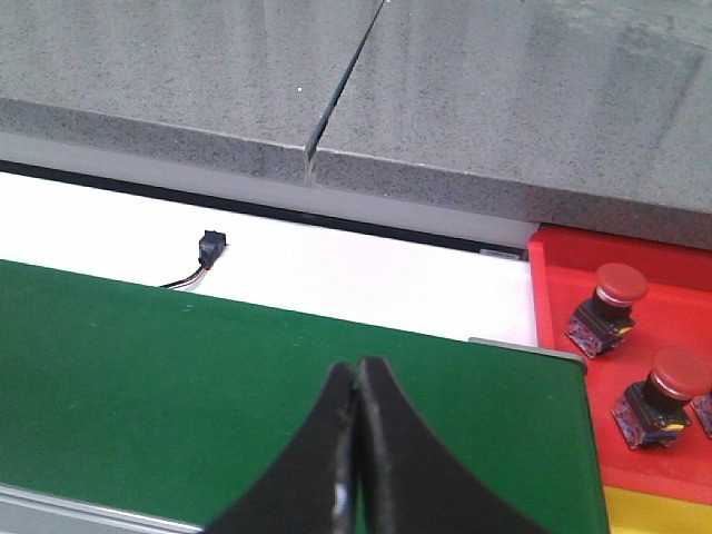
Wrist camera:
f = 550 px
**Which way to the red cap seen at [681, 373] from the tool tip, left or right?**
Right.

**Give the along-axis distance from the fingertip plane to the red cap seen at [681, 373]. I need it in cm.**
It's 20.8 centimetres.

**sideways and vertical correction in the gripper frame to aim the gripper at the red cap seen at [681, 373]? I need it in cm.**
It's 20.5 centimetres right and 12.4 centimetres down.

